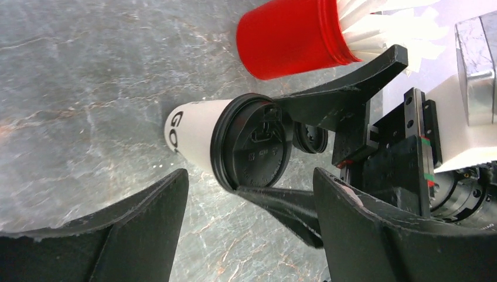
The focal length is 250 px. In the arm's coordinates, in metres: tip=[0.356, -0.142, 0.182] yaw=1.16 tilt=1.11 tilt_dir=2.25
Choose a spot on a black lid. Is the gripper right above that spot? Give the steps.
Black lid: pixel (251, 148)
Where the gripper would land: (142, 163)
Gap right in the image: about 0.039 m
Gap up in the image: about 0.015 m
Image right, in the arm's axes = (cos(yaw), sin(yaw)) = (cos(1.16), sin(1.16)) = (0.399, 0.917)
Image up, in the arm's axes = (-sin(yaw), cos(yaw)) = (-0.917, 0.399)
Move = gap right * image right + gap up * image up = 0.039 * (0.399, 0.917) + 0.015 * (-0.917, 0.399) = (0.002, 0.042) m
Goal = tip + move = (0.356, -0.142) + (0.002, 0.042) = (0.358, -0.100) m
Distance to move = sqrt(0.002^2 + 0.042^2) = 0.042 m
Lined up (within 0.02 m)? 0.042 >= 0.02, so no
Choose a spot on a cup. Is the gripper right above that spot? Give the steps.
Cup: pixel (290, 41)
Where the gripper would land: (142, 163)
Gap right in the image: about 0.138 m
Gap up in the image: about 0.143 m
Image right, in the arm's axes = (cos(yaw), sin(yaw)) = (cos(1.16), sin(1.16)) = (0.399, 0.917)
Image up, in the arm's axes = (-sin(yaw), cos(yaw)) = (-0.917, 0.399)
Move = gap right * image right + gap up * image up = 0.138 * (0.399, 0.917) + 0.143 * (-0.917, 0.399) = (-0.076, 0.184) m
Goal = tip + move = (0.356, -0.142) + (-0.076, 0.184) = (0.280, 0.042) m
Distance to move = sqrt((-0.076)^2 + 0.184^2) = 0.199 m
Lined up (within 0.02 m)? 0.199 >= 0.02, so no
